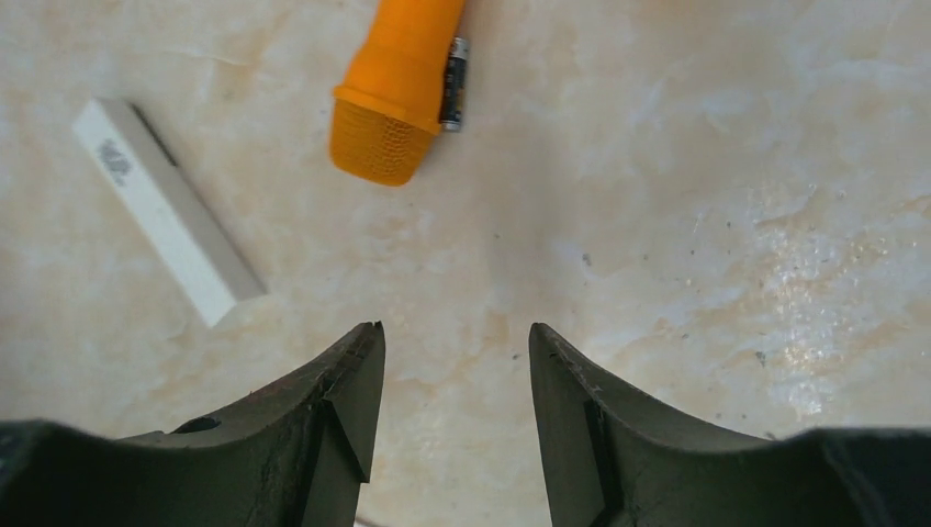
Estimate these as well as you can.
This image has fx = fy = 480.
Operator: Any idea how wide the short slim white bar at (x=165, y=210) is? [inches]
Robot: 1.5 inches
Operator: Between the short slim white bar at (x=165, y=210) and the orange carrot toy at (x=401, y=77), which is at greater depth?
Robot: The short slim white bar
